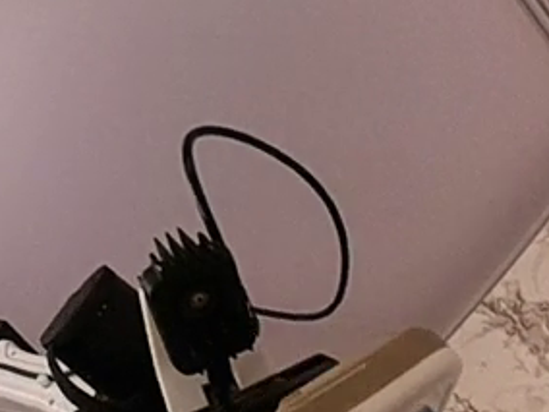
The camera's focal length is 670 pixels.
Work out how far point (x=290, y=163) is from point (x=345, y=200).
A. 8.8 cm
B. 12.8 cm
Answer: A.
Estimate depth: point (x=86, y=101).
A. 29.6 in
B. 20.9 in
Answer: A.
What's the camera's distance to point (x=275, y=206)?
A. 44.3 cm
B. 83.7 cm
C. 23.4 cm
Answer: B.
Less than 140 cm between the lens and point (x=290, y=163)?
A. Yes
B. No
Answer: A.
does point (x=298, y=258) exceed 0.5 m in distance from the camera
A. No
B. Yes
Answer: B.
